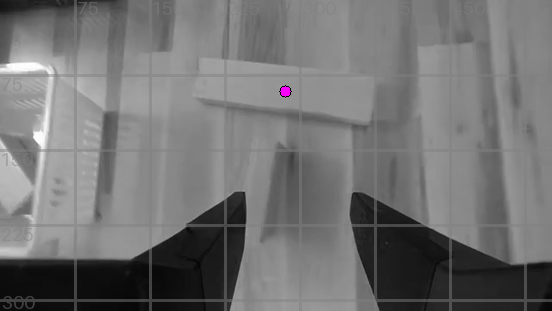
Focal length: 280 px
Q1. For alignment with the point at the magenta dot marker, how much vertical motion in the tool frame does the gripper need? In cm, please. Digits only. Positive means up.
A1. 3.4

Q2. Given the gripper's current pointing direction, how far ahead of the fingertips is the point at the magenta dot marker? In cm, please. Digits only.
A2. 9.2

